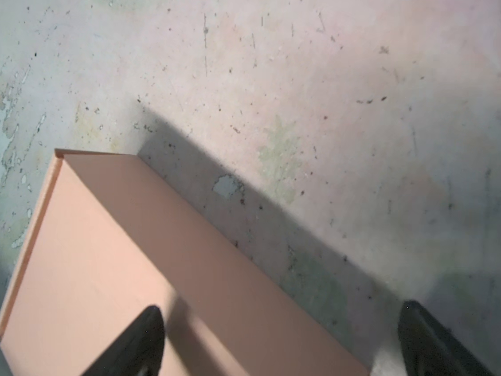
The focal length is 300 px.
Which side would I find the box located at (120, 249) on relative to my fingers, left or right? left
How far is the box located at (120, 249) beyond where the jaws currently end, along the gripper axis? 22 mm
